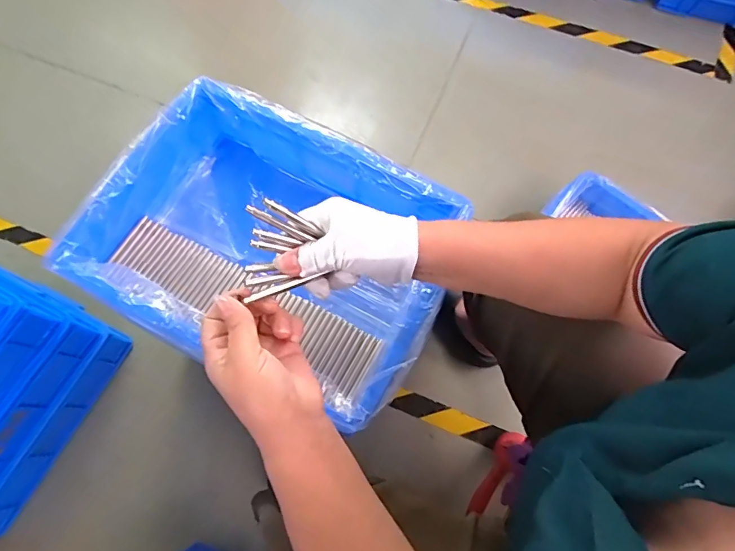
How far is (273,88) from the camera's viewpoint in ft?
5.17

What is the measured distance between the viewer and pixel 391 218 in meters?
0.37

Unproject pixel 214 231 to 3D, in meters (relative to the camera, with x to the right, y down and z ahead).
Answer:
(-0.215, -0.062, 0.614)

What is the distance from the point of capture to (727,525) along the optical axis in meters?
0.19

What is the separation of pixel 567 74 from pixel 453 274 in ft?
3.29

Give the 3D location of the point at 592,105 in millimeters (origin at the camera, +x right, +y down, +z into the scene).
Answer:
(586, -443, 1134)

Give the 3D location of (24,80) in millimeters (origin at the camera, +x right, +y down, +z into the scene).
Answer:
(-791, -450, 1006)

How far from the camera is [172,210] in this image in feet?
2.07

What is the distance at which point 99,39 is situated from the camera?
4.994ft

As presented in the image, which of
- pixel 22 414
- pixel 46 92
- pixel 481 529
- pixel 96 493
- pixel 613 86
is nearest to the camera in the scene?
pixel 481 529

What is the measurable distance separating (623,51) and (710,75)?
0.22m

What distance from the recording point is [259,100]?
570 mm

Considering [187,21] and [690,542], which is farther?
[187,21]

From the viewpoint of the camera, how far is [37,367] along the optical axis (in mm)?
689

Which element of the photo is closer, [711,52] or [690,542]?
[690,542]

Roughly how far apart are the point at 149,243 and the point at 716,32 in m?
1.43

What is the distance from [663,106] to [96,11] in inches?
68.91

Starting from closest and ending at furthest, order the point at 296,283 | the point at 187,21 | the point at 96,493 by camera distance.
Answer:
the point at 296,283
the point at 96,493
the point at 187,21

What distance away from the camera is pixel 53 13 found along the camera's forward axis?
4.799ft

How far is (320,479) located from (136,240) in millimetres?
407

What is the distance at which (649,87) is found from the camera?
3.601 ft

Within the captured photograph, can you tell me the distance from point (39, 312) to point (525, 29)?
3.995ft

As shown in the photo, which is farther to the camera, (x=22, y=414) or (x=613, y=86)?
(x=613, y=86)
